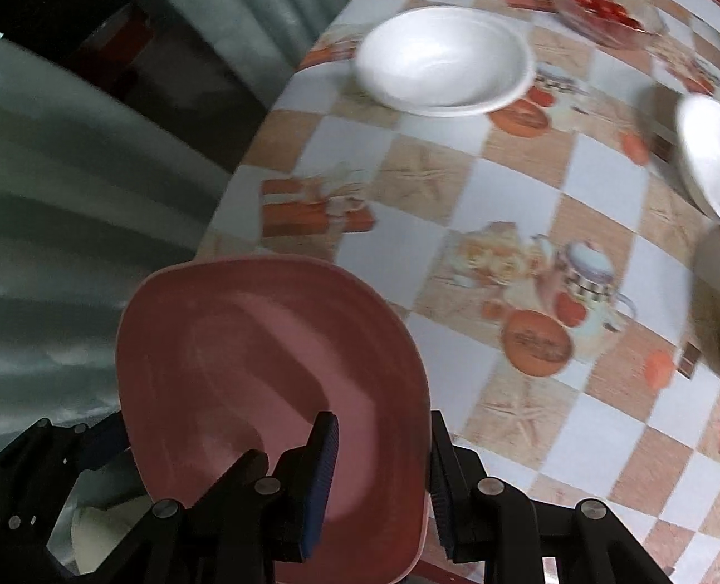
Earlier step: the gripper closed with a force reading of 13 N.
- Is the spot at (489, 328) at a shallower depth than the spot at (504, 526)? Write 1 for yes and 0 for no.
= 0
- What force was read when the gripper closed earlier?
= 13 N
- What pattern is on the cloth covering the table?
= It has tan and white checks with printed pictures such as teapots, flowers and starfish.
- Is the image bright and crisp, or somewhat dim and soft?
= Somewhat dim and soft
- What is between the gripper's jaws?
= The edge of a reddish-pink, rounded-square dish is between the jaws.
